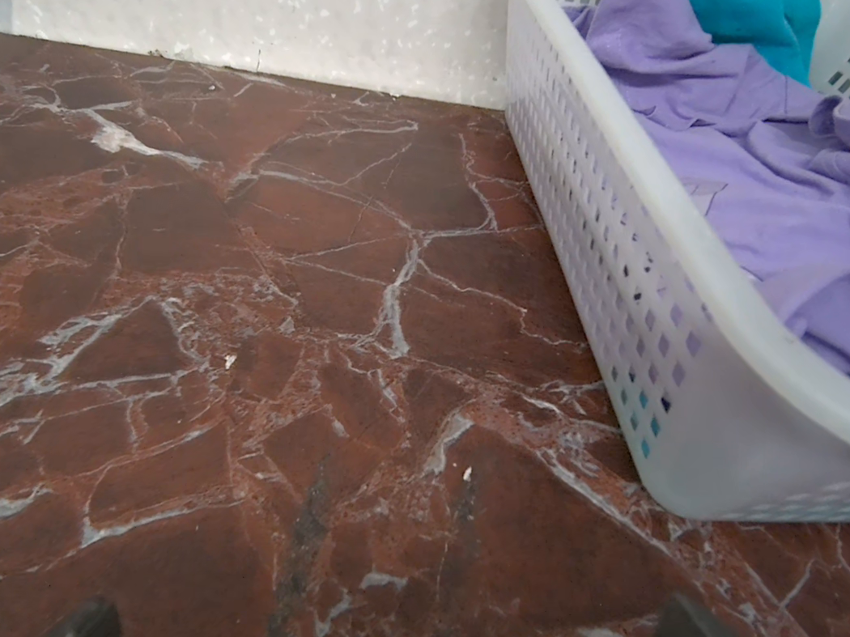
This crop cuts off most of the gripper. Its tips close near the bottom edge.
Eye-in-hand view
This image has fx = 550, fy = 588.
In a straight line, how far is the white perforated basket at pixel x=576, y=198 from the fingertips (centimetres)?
19.6
